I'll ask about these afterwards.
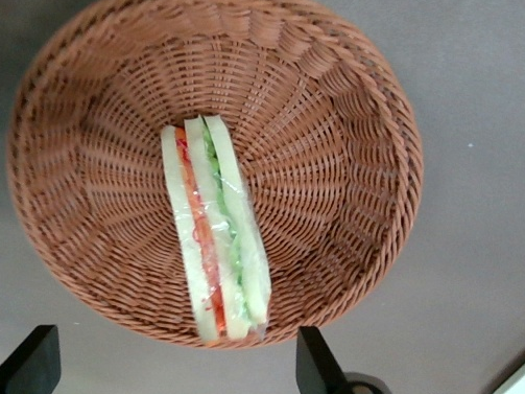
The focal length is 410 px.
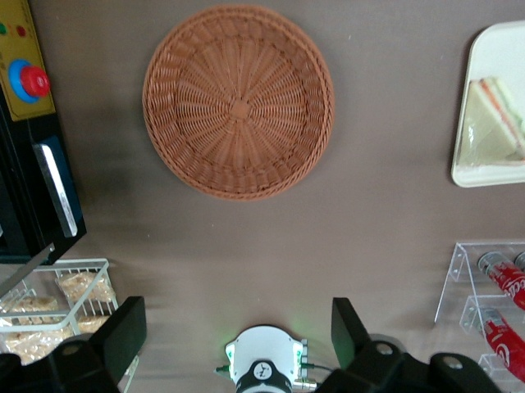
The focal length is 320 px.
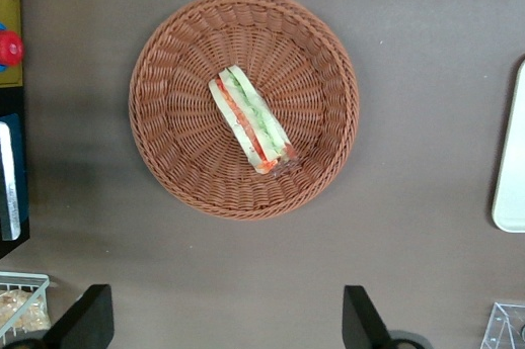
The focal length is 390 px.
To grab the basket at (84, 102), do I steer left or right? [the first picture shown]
Going by the photo, left.

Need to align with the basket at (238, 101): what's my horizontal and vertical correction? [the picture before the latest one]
Needs 0.029 m left and 0.152 m up to point at the basket at (238, 101).

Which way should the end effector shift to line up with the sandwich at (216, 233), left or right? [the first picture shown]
I'd say right.

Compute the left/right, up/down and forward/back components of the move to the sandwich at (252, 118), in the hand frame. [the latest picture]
0.005 m right, 0.057 m up and 0.315 m forward, relative to the hand.

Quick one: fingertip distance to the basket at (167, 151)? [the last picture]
Close to 0.407 m.

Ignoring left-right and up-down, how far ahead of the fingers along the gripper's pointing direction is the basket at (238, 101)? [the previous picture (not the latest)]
Close to 0.384 m.

